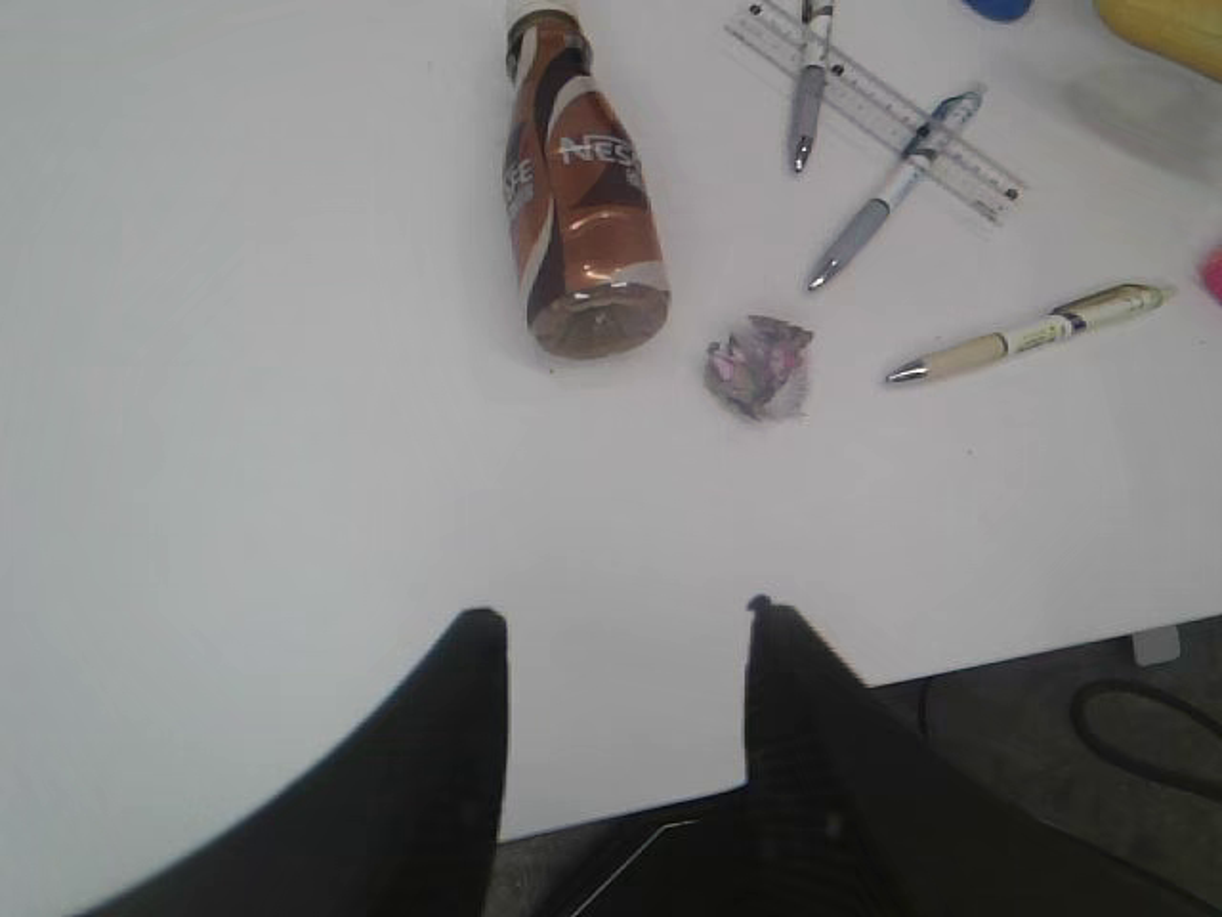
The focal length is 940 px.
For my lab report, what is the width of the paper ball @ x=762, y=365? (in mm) roughly 42 millimetres
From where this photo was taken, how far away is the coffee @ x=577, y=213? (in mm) The camera is 349 millimetres from the coffee @ x=577, y=213.
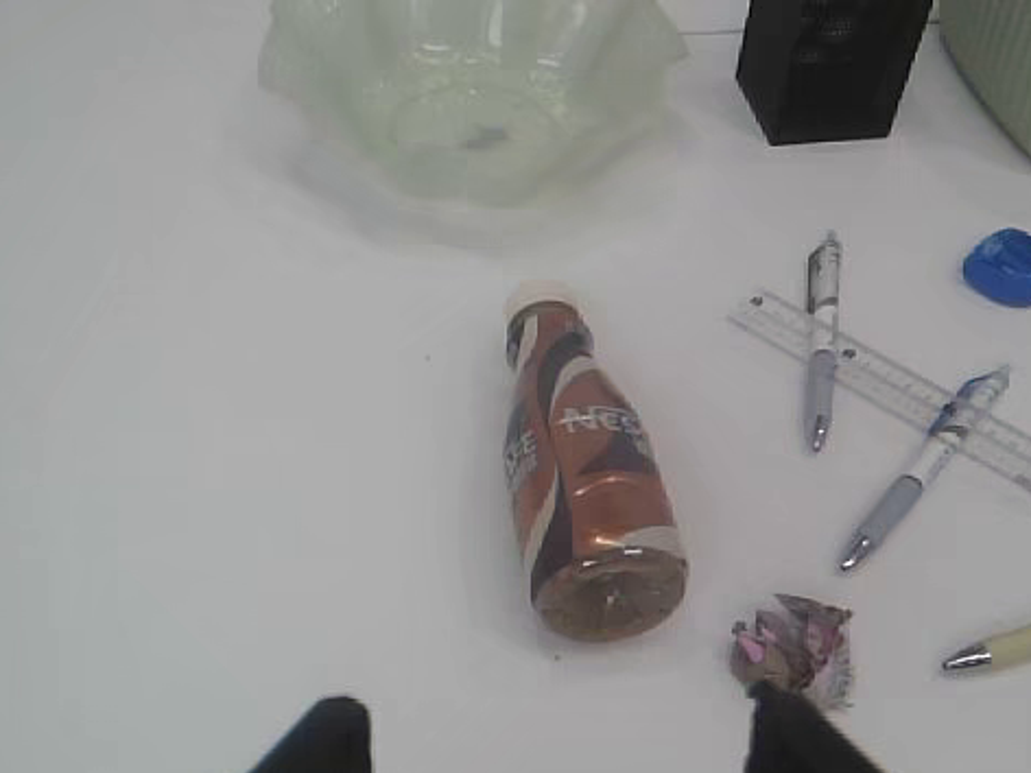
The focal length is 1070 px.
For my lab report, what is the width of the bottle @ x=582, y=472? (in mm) roughly 53 millimetres
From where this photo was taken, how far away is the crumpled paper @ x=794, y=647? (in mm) The camera is 381 millimetres from the crumpled paper @ x=794, y=647.
